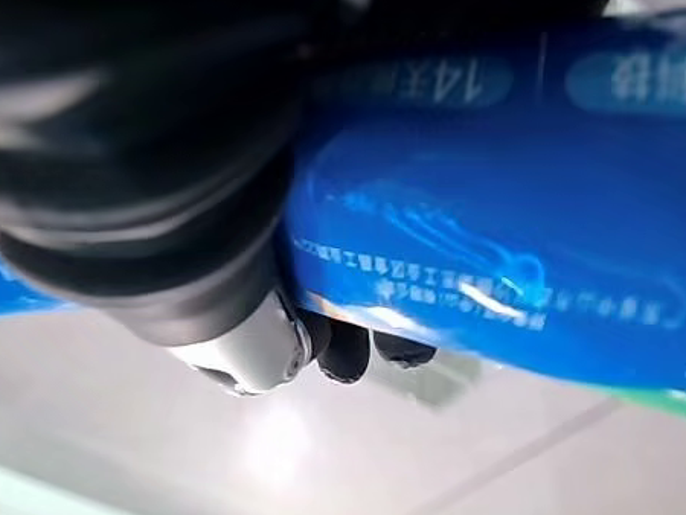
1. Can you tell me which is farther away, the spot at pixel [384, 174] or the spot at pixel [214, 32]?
the spot at pixel [384, 174]
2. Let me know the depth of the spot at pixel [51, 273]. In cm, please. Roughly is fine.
7 cm
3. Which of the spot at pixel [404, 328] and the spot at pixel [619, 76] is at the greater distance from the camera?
the spot at pixel [404, 328]
